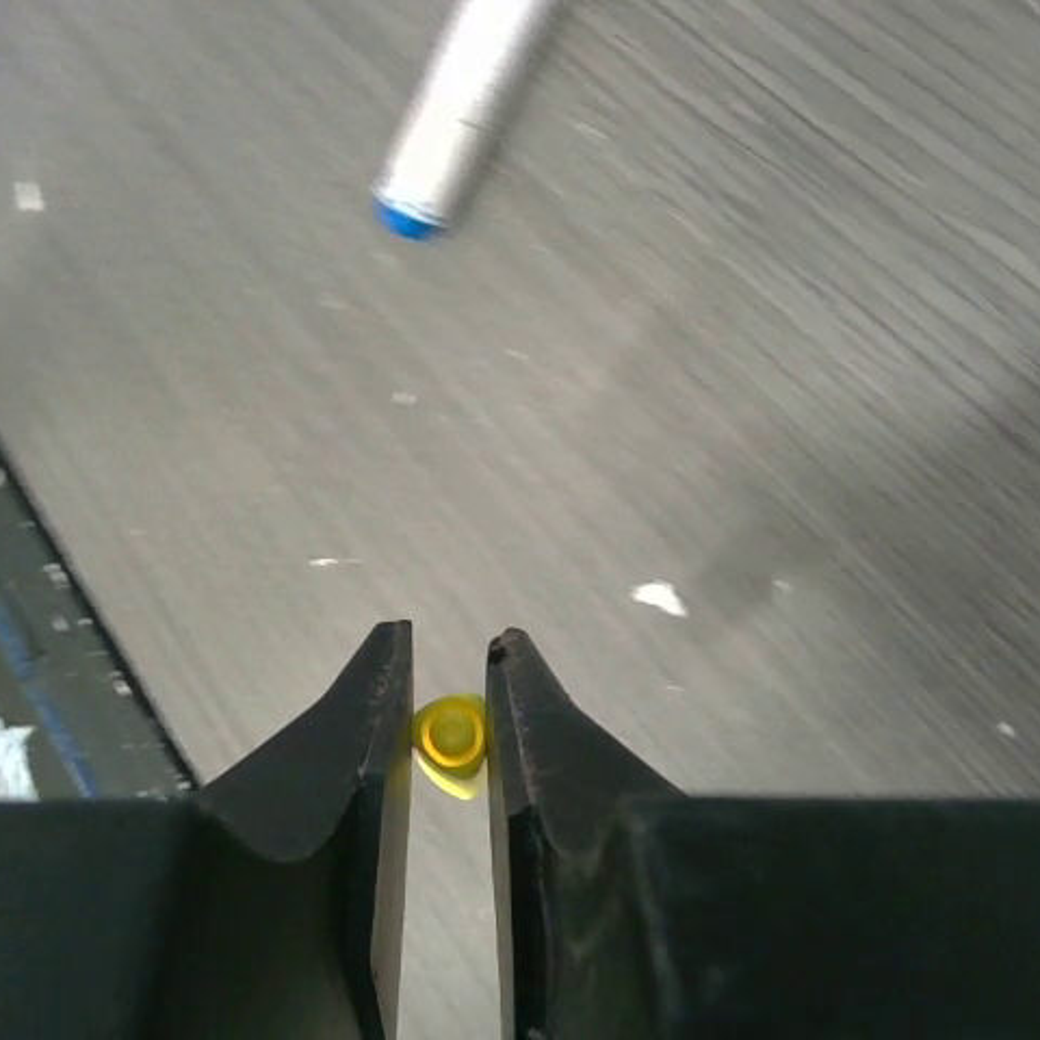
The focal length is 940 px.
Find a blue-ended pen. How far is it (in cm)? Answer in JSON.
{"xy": [434, 161], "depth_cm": 20.1}
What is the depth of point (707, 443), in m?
0.185
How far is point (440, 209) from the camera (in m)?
0.207
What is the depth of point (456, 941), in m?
0.258
